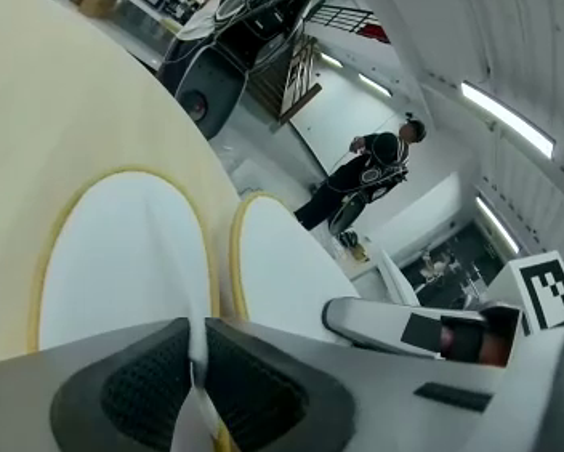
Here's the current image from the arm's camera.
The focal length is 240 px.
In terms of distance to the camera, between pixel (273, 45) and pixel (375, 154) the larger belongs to pixel (375, 154).
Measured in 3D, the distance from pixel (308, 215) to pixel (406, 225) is 10ft.
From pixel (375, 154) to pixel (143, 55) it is 9ft.
